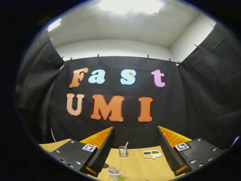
- From where the camera sits, does the white divided dish at column 152, row 153 lie nearer than the spot at pixel column 142, row 141? Answer yes or no.
- yes
- The spot at pixel column 74, row 75 nearer to the lens than the spot at pixel column 156, row 122? Answer yes or no.
- no
- How far off is the spot at pixel column 128, row 36 from whoever took this picture? Tell me briefly.
- Roughly 186.6 centimeters.
- Give the depth of the spot at pixel column 123, row 133 relative to the camera. Answer in a sentence.
- It's about 69.8 centimeters away.
- Give the 3D distance separating the spot at pixel column 74, row 75 and the white divided dish at column 152, row 153. Tell me briefly.
- Straight line: 141.8 centimeters.
- how far between the spot at pixel column 128, row 36 and the spot at pixel column 100, row 76
Answer in a sentence.
- It's about 182.3 centimeters.
- Range to the spot at pixel column 179, row 70? Tell me briefly.
- Roughly 98.6 centimeters.
